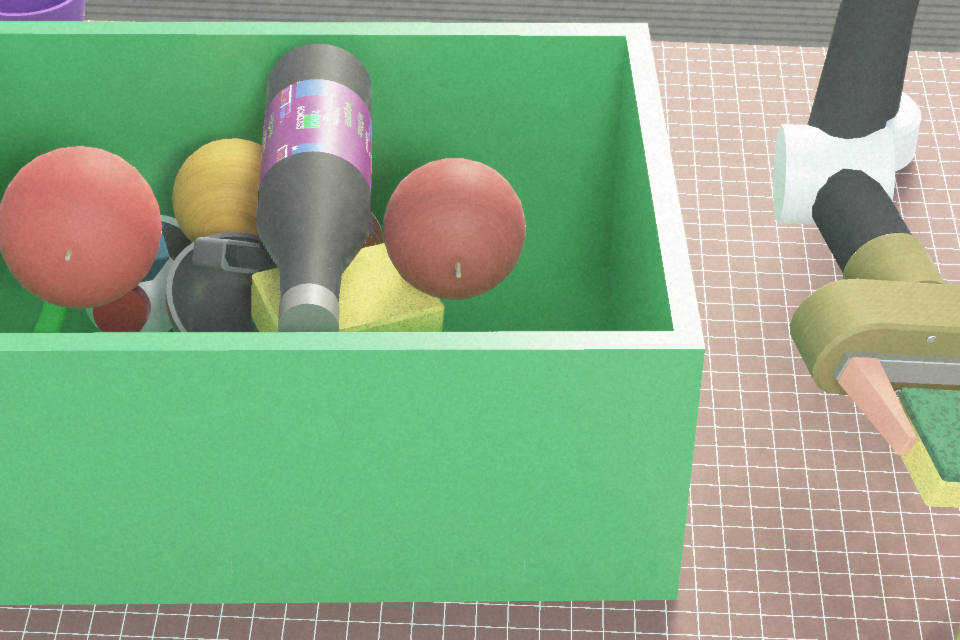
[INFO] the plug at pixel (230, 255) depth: 120.6 cm
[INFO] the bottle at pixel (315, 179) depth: 117.7 cm
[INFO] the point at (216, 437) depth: 111.8 cm
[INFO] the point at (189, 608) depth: 118.5 cm
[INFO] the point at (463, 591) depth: 119.0 cm
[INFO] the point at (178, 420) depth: 111.0 cm
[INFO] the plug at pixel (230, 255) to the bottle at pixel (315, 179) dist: 6.7 cm
